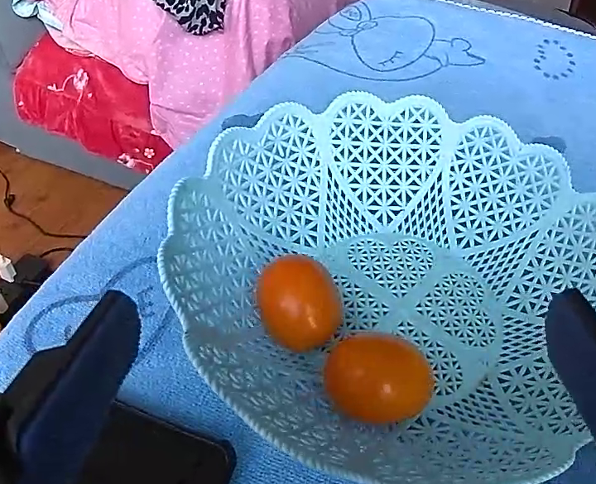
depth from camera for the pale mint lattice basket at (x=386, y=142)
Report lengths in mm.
281 millimetres
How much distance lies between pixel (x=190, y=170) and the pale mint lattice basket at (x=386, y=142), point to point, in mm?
119 millimetres
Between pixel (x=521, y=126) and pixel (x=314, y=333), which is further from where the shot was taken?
Pixel (x=521, y=126)
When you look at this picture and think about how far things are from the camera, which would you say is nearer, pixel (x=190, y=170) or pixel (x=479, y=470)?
Pixel (x=479, y=470)
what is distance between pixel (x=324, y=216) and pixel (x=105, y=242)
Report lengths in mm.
117 millimetres
